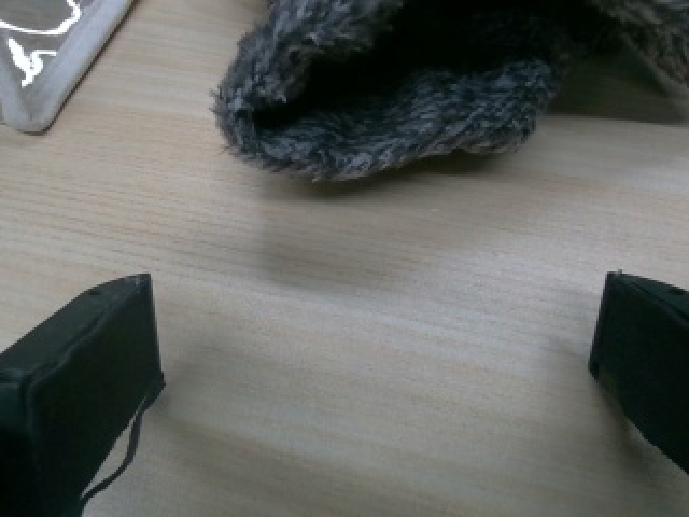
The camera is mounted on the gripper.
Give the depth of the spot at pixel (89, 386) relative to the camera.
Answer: about 0.06m
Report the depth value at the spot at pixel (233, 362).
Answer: about 0.10m
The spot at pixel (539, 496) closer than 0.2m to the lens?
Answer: yes
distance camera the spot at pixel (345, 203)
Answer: about 0.12m
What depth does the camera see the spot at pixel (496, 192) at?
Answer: about 0.12m
